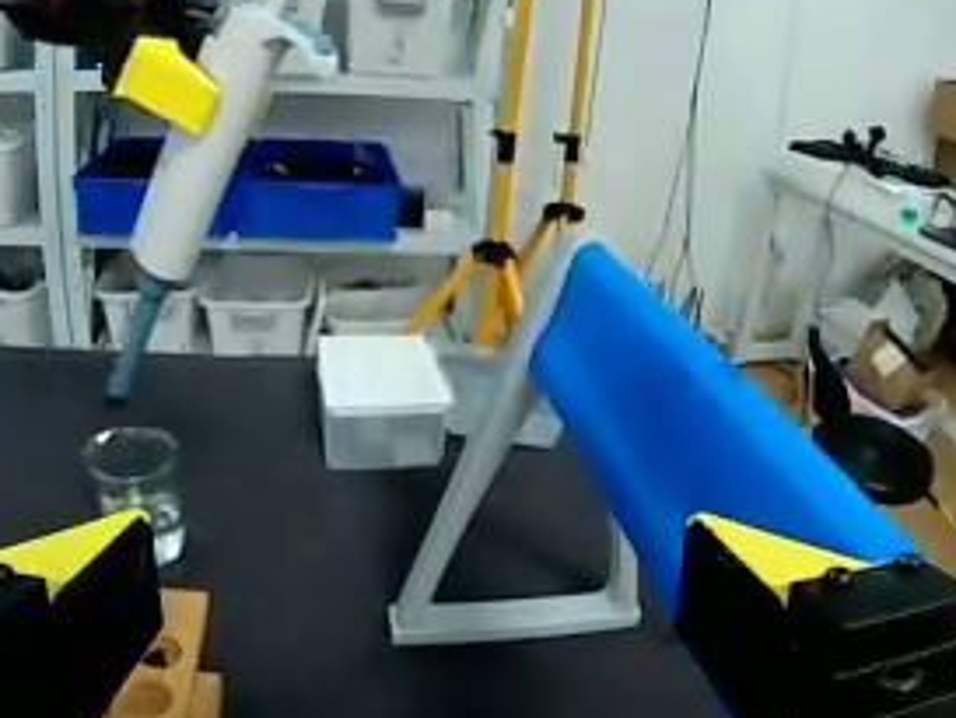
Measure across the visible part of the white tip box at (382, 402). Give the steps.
Real span ≈ 10.8 cm
Endpoints: (320, 402), (453, 402)
Span in pixels = 453 - 320 = 133 px
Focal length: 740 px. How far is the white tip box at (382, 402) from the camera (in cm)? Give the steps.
Depth = focal length × real span / span in pixels = 740 × 10.8 / 133 = 60.1 cm
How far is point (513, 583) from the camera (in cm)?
48.0
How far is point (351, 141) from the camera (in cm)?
238.3
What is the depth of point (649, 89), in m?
2.460
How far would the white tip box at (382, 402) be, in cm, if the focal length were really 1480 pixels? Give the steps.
Depth = focal length × real span / span in pixels = 1480 × 10.8 / 133 = 120.2 cm
